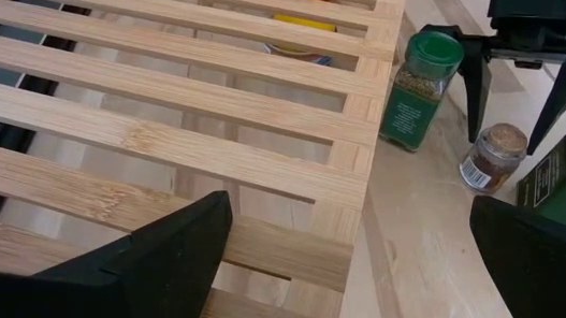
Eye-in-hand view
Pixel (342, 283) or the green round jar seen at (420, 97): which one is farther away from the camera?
The green round jar seen at (420, 97).
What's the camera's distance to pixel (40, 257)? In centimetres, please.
10.6 centimetres.
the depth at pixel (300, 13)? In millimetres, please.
181 millimetres.
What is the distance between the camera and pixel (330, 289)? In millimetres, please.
98 millimetres.
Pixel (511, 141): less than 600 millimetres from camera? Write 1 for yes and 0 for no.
1
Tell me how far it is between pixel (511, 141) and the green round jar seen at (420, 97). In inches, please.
3.3 inches.
